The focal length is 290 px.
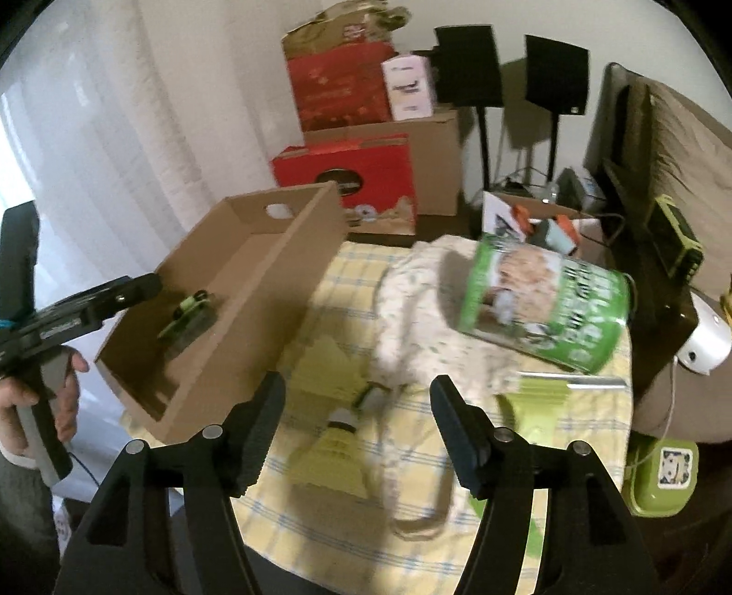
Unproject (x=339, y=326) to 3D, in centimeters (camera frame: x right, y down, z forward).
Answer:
(-3.1, 3.3, 32.2)

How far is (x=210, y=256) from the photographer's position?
0.43 m

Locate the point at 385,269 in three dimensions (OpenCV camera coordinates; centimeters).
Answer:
(2.5, -3.6, 36.8)

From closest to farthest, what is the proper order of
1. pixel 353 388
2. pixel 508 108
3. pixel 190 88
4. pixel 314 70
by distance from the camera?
pixel 353 388 → pixel 190 88 → pixel 314 70 → pixel 508 108

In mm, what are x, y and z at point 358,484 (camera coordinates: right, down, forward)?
(-5, 148, 191)

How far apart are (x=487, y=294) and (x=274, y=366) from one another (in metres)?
0.23

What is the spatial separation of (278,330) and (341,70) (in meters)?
0.59

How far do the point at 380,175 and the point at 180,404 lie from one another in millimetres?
563

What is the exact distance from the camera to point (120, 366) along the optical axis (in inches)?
11.07

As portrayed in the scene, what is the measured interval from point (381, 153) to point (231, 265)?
1.213ft

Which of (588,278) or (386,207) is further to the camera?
(386,207)

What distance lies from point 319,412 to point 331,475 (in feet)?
0.24

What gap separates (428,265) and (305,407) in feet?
0.66

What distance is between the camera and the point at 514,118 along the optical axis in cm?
73.1

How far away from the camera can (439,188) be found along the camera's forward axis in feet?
2.16

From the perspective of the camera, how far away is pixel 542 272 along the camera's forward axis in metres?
0.20

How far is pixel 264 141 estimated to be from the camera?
0.58m

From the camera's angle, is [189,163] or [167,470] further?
[189,163]

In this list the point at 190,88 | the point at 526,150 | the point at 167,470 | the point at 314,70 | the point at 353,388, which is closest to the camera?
the point at 167,470

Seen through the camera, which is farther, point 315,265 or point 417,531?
point 315,265

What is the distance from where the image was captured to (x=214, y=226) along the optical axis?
1.410ft

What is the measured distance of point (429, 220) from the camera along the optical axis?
2.362 feet

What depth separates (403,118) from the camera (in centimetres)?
57.8
